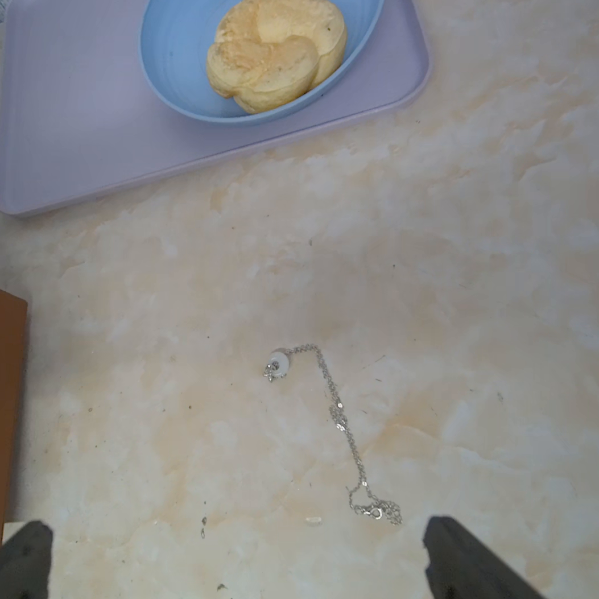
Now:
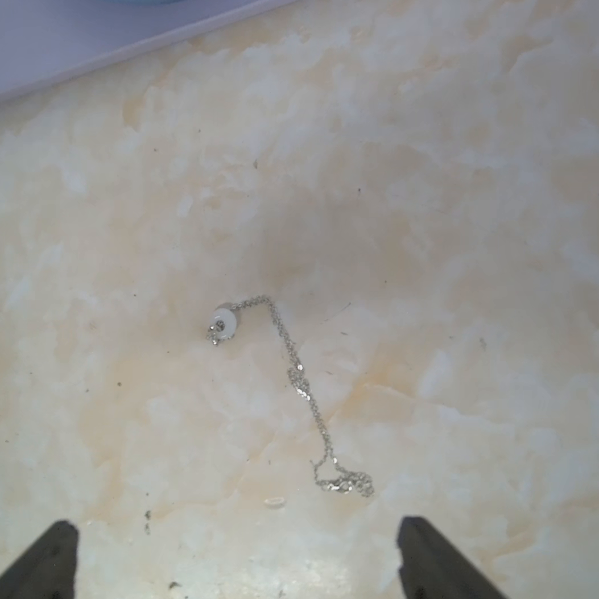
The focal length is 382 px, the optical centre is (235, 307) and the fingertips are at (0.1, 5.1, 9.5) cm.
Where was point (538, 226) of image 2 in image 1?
[548, 302]
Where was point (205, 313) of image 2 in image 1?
[264, 355]
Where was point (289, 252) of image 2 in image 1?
[335, 311]
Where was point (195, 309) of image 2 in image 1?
[256, 351]
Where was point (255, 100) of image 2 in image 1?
[312, 195]
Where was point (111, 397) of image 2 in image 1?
[182, 417]
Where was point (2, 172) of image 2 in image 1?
[117, 239]
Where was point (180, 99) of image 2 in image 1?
[254, 192]
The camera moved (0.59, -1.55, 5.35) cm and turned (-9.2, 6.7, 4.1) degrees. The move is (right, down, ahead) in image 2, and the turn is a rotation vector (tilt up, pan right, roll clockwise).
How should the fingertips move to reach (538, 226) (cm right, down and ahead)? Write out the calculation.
Match in image 1: (548, 302)
Lens distortion: small
Corrected for the turn = (548, 302) rotated by (9.2, -6.7, -4.1) degrees = (481, 223)
Parallax in x = 481 - 538 = -57 px
Pixels from centre = 481 - 235 = 246 px
Depth = (focal length × move right - pixels from centre × move ahead) / parallax = (382 × 0.59 - 246 × 5.35) / (-57) = (225.38 - 1316.1) / (-57) = -1090.72 / (-57) = 19.1 cm
Right of the camera ≈ 15.1 cm
Down from the camera ≈ -3.9 cm
From the fingertips = (right, down, depth) - fingertips = (15.1, -3.9, 19.1) - (0.1, 5.1, 9.5) = (15.0, -9.0, 9.6) cm
Would closing now pinch that exact spot? no
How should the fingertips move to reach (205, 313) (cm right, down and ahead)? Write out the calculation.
Match in image 1: (264, 355)
Lens distortion: small, but non-square pixels can throw off triangulation
Estimated depth ≈ 21.2 cm
Right of the camera = (x - centre x) × depth / focal length = (205 - 235) × 21.2 / 382 = -1.7 cm
Down from the camera = (y - centre y) × depth / focal length = (313 - 307) × 21.2 / 382 = 0.3 cm
From the fingertips = (right, down, depth) - fingertips = (-1.7, 0.3, 21.2) - (0.1, 5.1, 9.5) = (-1.8, -4.8, 11.7) cm
Would closing now pinch that exact spot? no
